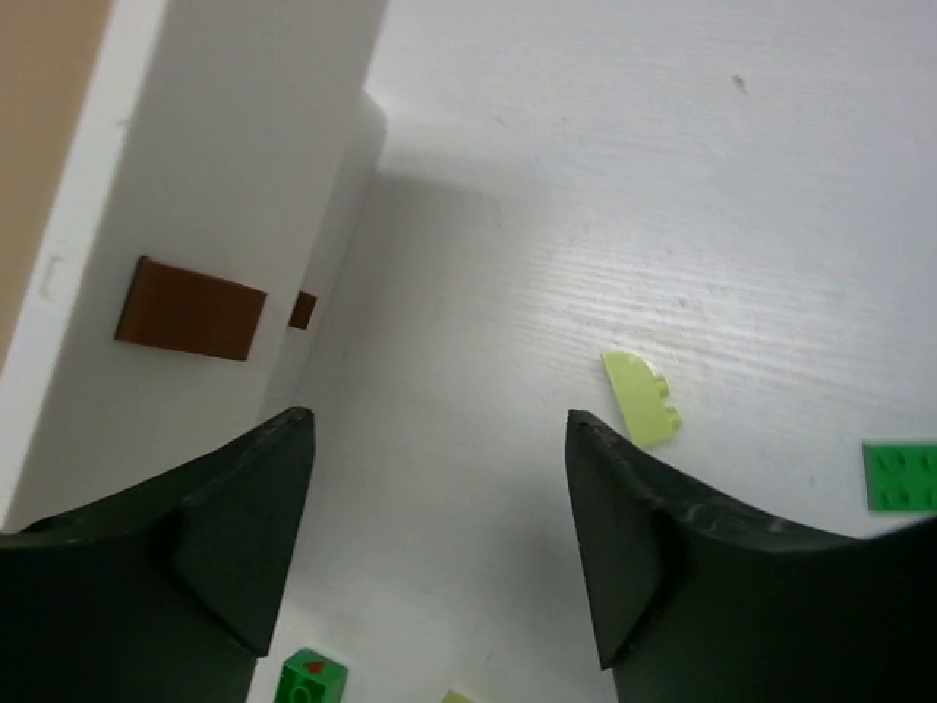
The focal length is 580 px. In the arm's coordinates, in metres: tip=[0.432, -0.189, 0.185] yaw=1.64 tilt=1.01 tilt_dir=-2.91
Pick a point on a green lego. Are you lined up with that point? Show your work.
Green lego: pixel (899, 469)
Where the gripper would land if lowered vertically: (530, 421)
Gap right in the image ≈ 0.165 m
Gap up in the image ≈ -0.020 m
Image right, in the arm's axes = (cos(yaw), sin(yaw)) = (cos(1.64), sin(1.64)) = (-0.069, 0.998)
Image up, in the arm's axes = (-sin(yaw), cos(yaw)) = (-0.998, -0.069)
Move = gap right · image right + gap up · image up = 0.165 · (-0.069, 0.998) + (-0.020) · (-0.998, -0.069) = (0.009, 0.166) m
Target = tip + move = (0.432, -0.189) + (0.009, 0.166) = (0.441, -0.023) m
Length of the move = √(0.009² + 0.166²) = 0.166 m
Lined up (within 0.02 m)? 0.166 ≥ 0.02, so no
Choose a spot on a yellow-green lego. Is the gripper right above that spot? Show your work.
Yellow-green lego: pixel (652, 421)
Where the gripper would land if lowered vertically: (530, 421)
Gap right in the image ≈ 0.060 m
Gap up in the image ≈ 0.001 m
Image right, in the arm's axes = (cos(yaw), sin(yaw)) = (cos(1.64), sin(1.64)) = (-0.069, 0.998)
Image up, in the arm's axes = (-sin(yaw), cos(yaw)) = (-0.998, -0.069)
Move = gap right · image right + gap up · image up = 0.060 · (-0.069, 0.998) + 0.001 · (-0.998, -0.069) = (-0.005, 0.060) m
Target = tip + move = (0.432, -0.189) + (-0.005, 0.060) = (0.427, -0.129) m
Length of the move = √((-0.005)² + 0.060²) = 0.060 m
Lined up (within 0.02 m)? 0.060 ≥ 0.02, so no
